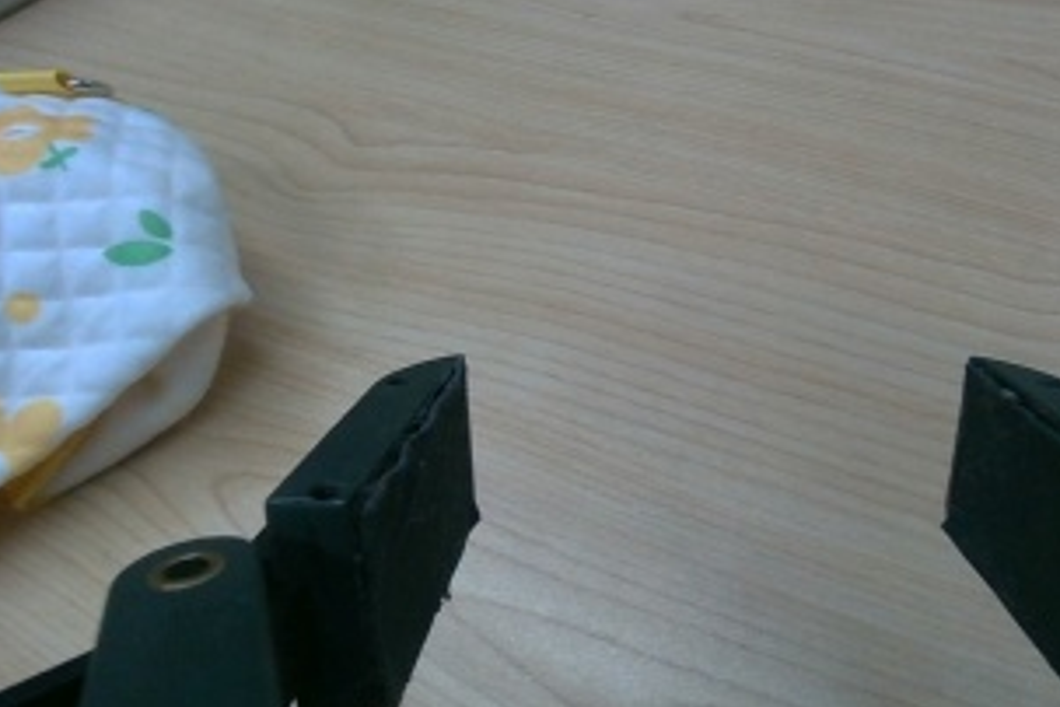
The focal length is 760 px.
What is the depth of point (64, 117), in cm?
17.7
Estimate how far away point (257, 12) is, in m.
0.324
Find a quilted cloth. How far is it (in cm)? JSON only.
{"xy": [71, 267], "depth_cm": 16.2}
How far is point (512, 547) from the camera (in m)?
0.156
